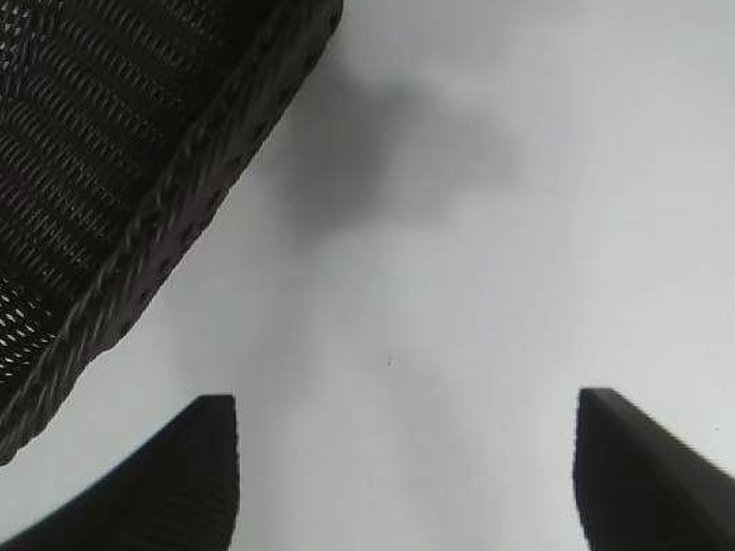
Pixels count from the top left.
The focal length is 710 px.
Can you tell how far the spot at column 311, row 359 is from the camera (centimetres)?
33.4

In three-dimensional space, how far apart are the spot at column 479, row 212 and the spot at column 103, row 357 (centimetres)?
19.8

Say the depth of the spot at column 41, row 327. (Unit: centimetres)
36.7

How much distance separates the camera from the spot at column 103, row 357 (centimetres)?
36.1

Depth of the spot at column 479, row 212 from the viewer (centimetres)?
31.2

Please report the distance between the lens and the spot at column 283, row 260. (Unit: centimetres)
33.6

